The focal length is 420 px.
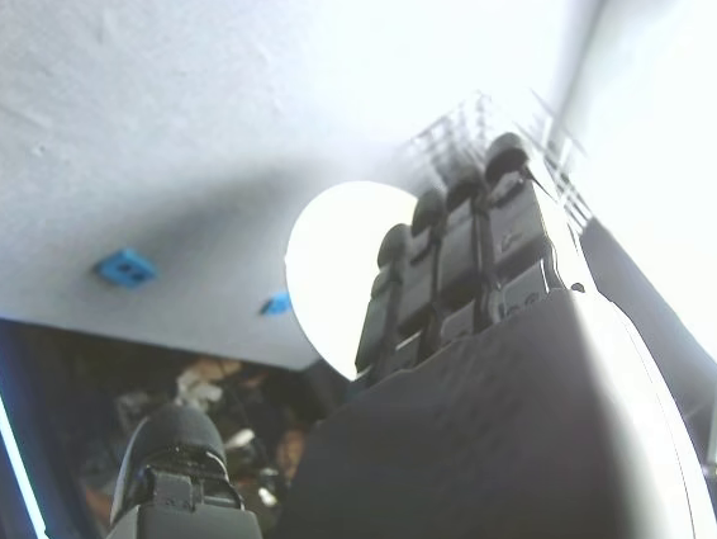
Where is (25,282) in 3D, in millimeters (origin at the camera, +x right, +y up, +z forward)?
(-246, -10, 330)

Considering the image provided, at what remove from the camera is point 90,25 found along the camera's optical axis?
0.718 ft

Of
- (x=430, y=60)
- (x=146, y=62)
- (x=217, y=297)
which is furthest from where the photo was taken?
(x=217, y=297)

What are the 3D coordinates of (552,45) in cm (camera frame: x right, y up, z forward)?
(20.8, 24.0, 44.6)

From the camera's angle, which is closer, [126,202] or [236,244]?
[126,202]

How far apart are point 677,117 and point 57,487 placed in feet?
2.86

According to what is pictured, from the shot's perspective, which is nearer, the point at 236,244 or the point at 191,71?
the point at 191,71

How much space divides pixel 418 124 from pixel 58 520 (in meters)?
0.61

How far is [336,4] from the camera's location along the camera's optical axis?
279 millimetres

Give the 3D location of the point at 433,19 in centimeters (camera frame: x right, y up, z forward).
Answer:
(5.9, 19.2, 33.3)

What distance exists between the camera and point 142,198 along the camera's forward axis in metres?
0.33

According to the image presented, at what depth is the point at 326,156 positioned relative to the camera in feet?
1.31

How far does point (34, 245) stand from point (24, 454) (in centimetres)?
36.2

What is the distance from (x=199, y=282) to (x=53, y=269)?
14.1cm

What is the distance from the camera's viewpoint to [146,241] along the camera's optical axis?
365mm

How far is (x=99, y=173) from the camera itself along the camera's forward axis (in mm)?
288

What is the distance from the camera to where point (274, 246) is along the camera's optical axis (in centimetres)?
47.9

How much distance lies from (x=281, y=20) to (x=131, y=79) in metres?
0.09

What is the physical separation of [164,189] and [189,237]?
70 mm

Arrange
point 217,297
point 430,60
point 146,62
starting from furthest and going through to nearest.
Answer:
point 217,297, point 430,60, point 146,62

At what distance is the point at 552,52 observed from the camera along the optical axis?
457mm

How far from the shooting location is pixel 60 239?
12.43 inches

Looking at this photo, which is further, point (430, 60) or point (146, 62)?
point (430, 60)
